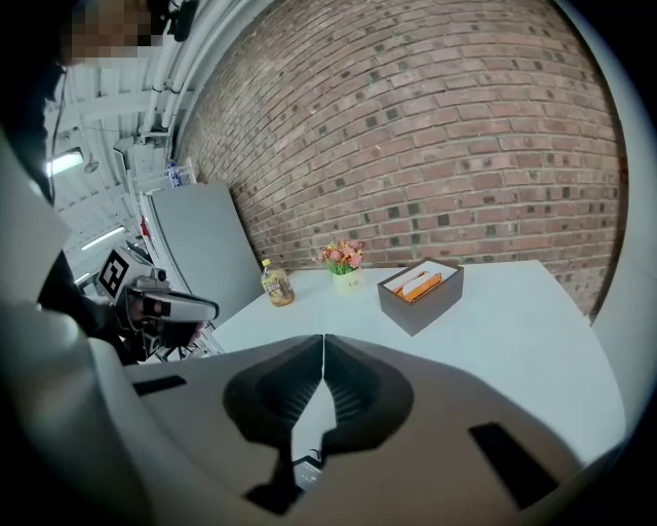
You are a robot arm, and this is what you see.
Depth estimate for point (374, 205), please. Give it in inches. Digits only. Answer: 23.4
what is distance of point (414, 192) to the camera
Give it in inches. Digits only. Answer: 19.6
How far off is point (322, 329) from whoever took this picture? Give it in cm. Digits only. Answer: 44.1
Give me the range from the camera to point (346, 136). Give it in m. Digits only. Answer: 0.516
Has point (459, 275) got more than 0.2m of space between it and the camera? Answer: Yes.
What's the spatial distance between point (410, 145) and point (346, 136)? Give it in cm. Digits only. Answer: 24.8
